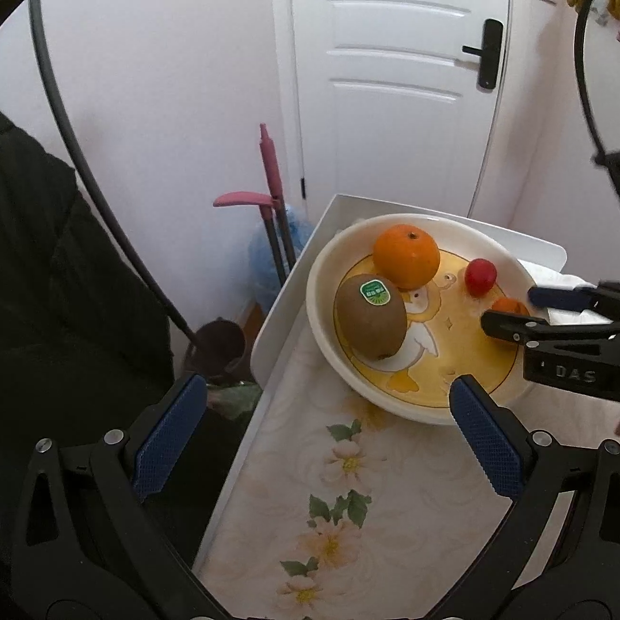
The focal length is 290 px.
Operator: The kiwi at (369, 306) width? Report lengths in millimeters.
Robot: About 45 mm across.
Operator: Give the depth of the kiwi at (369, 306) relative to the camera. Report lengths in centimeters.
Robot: Maybe 18.8 cm.
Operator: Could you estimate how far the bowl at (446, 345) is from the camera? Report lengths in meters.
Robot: It's roughly 0.210 m from the lens.
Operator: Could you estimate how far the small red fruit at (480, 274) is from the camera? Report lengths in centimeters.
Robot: It's 22.8 cm away.
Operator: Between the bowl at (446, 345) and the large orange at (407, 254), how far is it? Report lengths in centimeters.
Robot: 7.6 cm or so.
